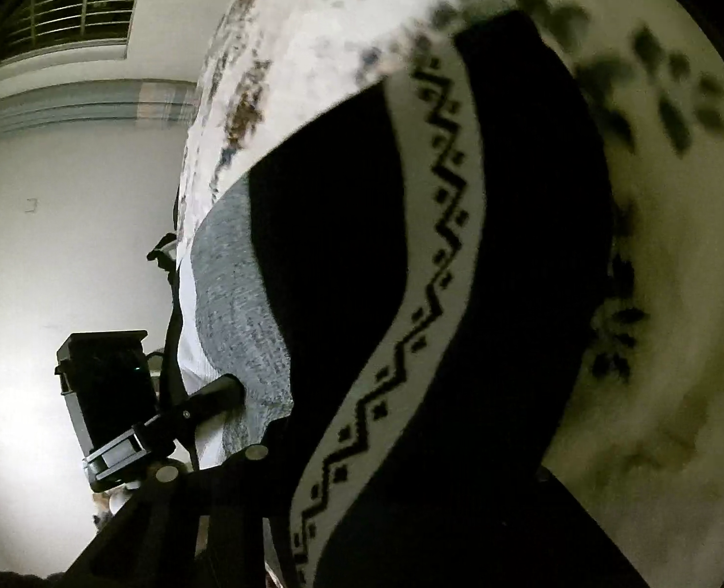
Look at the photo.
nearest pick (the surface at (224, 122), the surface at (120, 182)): the surface at (224, 122)
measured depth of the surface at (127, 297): 147 centimeters
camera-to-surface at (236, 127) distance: 33 centimeters
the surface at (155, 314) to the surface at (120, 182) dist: 90 centimeters
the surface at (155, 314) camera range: 160 centimeters
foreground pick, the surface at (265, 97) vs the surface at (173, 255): the surface at (265, 97)
